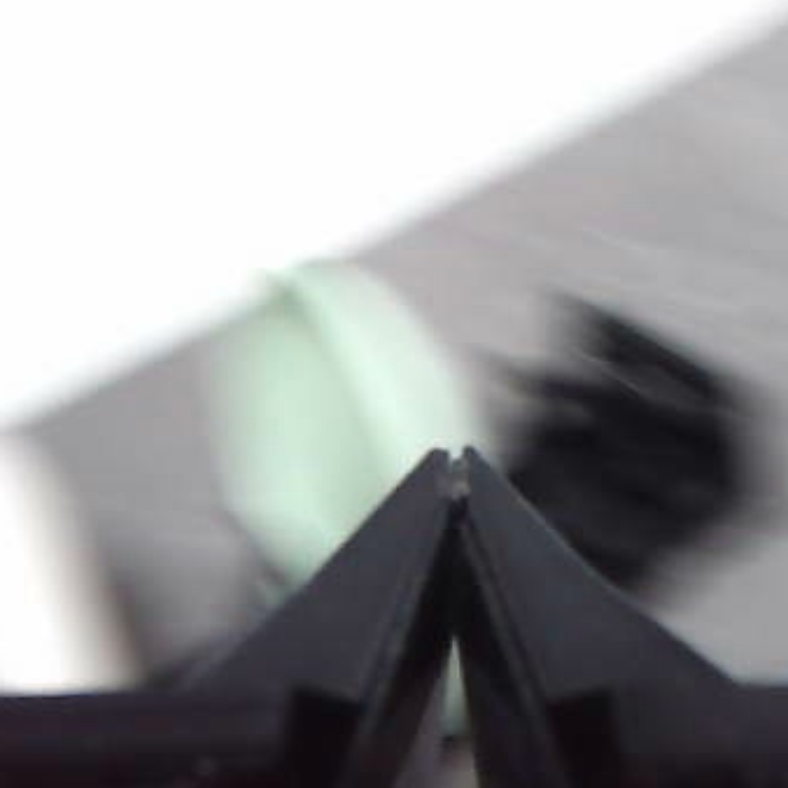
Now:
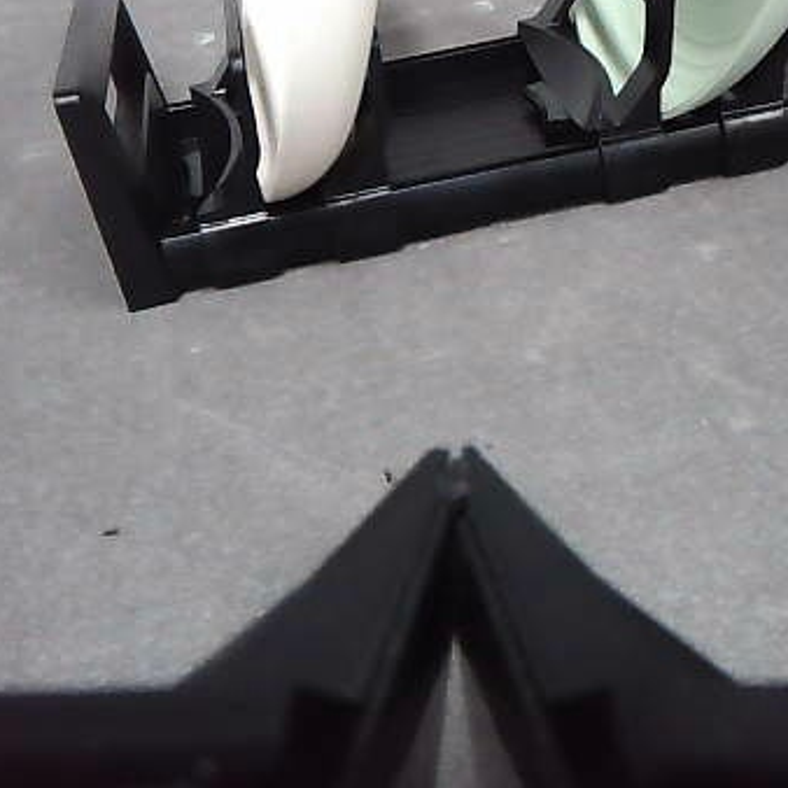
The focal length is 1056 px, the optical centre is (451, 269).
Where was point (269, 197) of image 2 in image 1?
out of view
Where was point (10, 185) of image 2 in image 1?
out of view
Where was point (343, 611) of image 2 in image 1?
on the gripper
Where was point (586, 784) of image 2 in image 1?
on the gripper
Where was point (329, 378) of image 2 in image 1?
out of view
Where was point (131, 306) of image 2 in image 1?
out of view
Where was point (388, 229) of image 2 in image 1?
out of view
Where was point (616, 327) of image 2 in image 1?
out of view
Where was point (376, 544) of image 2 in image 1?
on the gripper
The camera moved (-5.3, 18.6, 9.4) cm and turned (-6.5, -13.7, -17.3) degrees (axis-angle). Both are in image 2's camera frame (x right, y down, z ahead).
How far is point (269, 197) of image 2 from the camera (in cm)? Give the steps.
Match in image 1: out of view, so can't triangulate
Depth ≈ 34.5 cm
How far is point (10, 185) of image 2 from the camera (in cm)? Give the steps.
Match in image 1: out of view, so can't triangulate
Depth ≈ 43.5 cm
